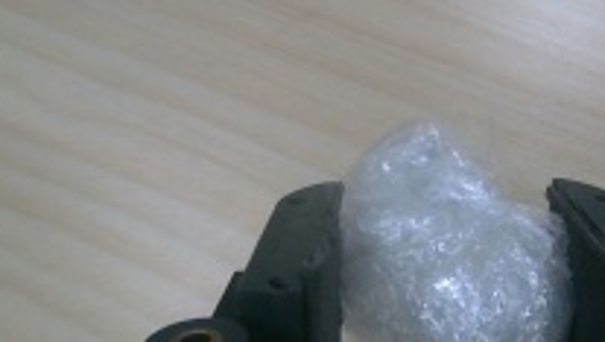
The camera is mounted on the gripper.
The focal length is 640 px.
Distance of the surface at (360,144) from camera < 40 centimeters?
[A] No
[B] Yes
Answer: B
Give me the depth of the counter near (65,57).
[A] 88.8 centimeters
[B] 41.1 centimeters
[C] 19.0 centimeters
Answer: C
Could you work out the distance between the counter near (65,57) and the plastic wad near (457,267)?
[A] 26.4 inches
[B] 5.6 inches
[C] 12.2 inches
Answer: B
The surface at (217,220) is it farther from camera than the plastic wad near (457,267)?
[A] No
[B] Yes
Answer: B
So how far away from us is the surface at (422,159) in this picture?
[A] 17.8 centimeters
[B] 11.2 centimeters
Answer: B
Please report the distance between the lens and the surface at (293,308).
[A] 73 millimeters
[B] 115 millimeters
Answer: A
